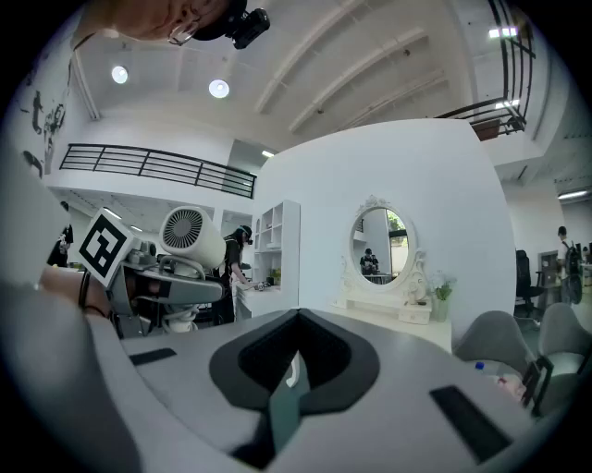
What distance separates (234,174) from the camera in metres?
3.782

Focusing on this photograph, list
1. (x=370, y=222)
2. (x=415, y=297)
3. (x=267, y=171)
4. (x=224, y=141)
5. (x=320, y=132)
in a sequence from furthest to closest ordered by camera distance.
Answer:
(x=320, y=132) > (x=224, y=141) > (x=267, y=171) > (x=370, y=222) > (x=415, y=297)

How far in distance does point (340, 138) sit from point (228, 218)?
3636mm

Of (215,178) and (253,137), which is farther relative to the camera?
(253,137)

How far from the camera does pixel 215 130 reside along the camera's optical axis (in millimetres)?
3617

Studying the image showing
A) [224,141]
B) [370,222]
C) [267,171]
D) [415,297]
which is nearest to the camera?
[415,297]

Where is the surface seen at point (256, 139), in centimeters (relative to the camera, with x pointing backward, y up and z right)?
(-410.3, 337.8, -137.3)

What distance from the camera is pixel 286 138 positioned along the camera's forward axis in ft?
15.286

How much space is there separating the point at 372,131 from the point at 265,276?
2330mm

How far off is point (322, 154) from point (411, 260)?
1.571 m

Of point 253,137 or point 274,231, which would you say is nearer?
point 274,231

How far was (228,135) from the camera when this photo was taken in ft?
12.443

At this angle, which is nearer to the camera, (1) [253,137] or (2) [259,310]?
(2) [259,310]

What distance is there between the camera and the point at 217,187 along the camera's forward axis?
3433 millimetres

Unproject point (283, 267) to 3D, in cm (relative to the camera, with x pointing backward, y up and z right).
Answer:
(-162.8, -35.4, -15.9)

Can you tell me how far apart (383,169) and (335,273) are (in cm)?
101.9

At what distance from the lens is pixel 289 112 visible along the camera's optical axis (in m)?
4.028

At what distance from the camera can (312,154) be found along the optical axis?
1827mm

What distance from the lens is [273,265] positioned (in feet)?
7.328

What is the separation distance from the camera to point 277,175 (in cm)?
273.4

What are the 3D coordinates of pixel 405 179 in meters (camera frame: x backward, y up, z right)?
(-0.826, 0.424, 0.791)

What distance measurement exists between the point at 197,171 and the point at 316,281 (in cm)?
402.9

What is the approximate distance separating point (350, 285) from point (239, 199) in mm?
3544
